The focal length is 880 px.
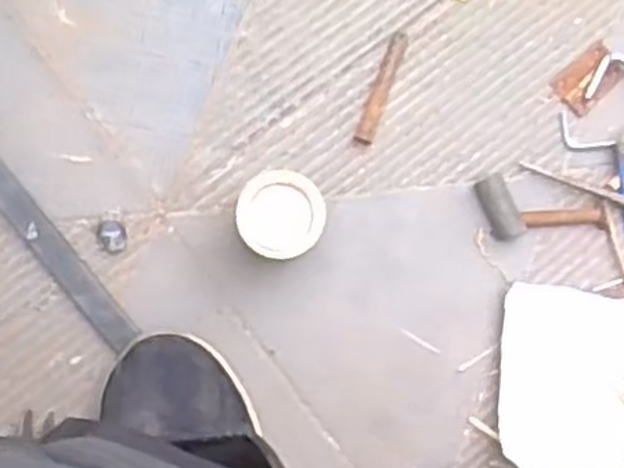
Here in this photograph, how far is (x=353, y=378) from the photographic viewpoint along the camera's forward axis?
60.3 centimetres

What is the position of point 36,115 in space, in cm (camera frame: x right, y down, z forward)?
(-17.9, -7.7, 58.3)

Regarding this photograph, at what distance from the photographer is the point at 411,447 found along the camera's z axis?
0.608 metres

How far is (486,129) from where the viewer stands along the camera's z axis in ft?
2.026

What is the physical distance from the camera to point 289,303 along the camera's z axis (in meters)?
0.599

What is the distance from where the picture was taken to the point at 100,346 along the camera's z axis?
1.900ft

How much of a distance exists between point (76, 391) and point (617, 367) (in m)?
0.361

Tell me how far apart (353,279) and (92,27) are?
24.3cm

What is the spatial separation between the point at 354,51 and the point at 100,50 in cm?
17.1

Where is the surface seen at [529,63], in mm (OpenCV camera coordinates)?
(155, -122, 620)

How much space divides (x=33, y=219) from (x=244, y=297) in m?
0.144

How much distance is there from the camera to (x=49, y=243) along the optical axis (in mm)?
573

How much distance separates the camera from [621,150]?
613mm

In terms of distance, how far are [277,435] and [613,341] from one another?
23.8cm

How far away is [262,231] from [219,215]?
0.218ft

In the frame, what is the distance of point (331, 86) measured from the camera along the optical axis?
60.4 centimetres

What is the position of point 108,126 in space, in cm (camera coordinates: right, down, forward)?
(-13.4, -7.1, 58.8)

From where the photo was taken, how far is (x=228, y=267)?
1.953 ft
